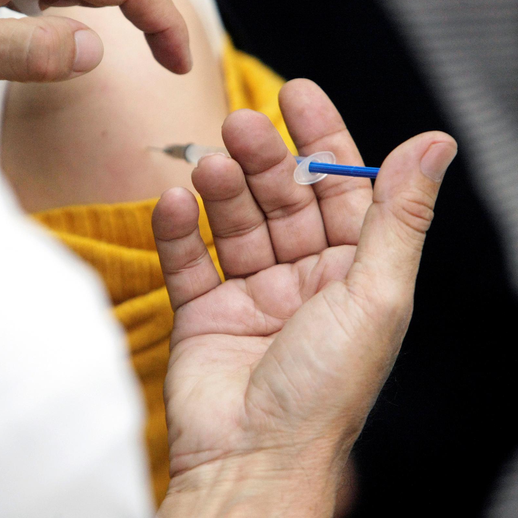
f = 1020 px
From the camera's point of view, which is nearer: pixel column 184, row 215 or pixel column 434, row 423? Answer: pixel column 184, row 215
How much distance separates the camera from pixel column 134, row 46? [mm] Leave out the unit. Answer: 567
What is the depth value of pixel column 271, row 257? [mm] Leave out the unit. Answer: 497
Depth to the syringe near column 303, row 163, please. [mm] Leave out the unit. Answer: 477
